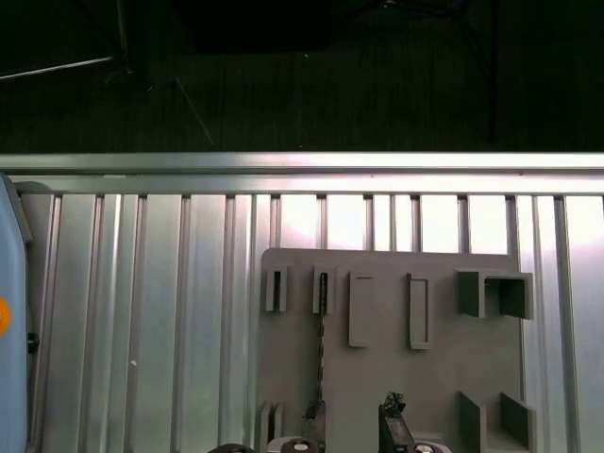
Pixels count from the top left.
> Tell me the distance between the camera and the grey holder at [434, 367]. In inches, please.
11.6
> The surface at [421, 413] vs the surface at [425, 46], which is nearer the lens?
surface at [421, 413]
> Quick one: depth of the surface at [229, 176] in inches?
12.8
> how far between the surface at [229, 176] and the grey holder at [434, 367]
In inches, please.
9.1
